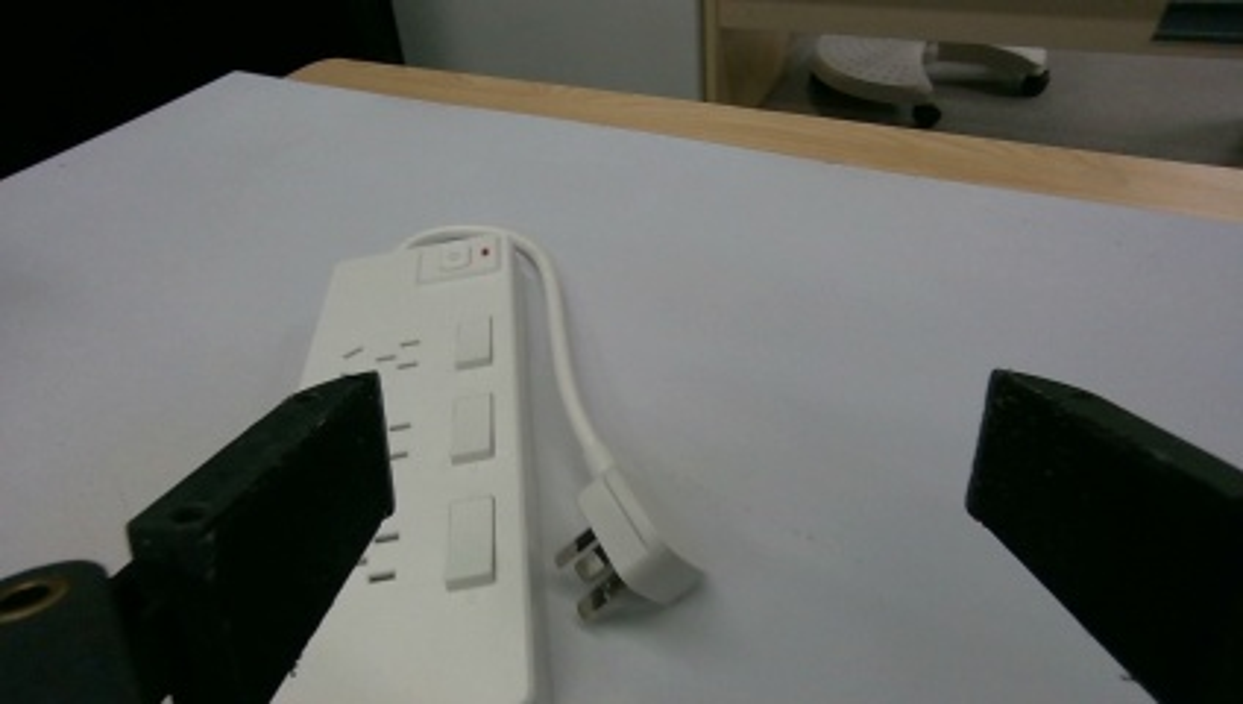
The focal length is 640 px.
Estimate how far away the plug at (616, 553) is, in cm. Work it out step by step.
Physical size: about 3.3 cm
Opposite edges: (581, 495), (642, 596)
Size in pixels = sqrt((642 - 581)^2 + (596 - 495)^2) = 118 px
Depth = focal length * physical size / size in pixels = 640 * 3.3 / 118 = 17.9 cm
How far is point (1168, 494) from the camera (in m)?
0.07
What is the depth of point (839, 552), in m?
0.20
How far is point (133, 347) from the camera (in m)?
0.31
